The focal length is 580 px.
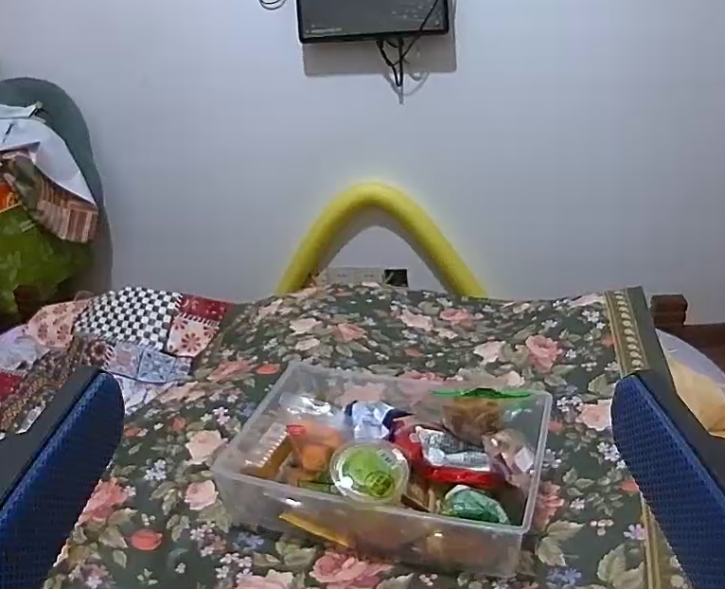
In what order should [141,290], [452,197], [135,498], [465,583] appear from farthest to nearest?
[452,197]
[141,290]
[135,498]
[465,583]

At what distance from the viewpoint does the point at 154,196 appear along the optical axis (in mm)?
1756

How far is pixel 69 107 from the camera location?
1.615 m

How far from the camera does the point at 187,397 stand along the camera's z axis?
693 mm

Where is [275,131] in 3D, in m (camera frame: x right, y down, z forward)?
(-0.247, -0.458, 1.601)

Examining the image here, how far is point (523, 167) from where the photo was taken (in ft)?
4.994

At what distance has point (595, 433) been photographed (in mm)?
547

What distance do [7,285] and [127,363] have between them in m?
0.702

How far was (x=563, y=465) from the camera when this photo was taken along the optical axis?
51.5 cm

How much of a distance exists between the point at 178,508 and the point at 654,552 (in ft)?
1.356

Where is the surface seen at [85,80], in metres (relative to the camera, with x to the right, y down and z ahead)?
(-0.891, -0.656, 1.631)

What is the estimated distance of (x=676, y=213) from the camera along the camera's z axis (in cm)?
149.8

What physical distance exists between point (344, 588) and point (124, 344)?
830 mm

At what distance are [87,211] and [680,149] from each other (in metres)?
1.734

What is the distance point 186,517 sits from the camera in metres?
0.495

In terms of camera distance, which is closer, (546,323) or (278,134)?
(546,323)

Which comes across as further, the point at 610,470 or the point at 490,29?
the point at 490,29

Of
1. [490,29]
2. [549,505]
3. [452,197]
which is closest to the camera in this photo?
[549,505]

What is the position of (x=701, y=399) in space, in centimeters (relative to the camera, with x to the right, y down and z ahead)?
(36.4, 12.4, 55.2)

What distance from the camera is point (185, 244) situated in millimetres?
1809

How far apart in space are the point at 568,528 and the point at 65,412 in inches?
17.50

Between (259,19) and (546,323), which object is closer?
(546,323)

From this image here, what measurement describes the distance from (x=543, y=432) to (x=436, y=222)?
122.4cm
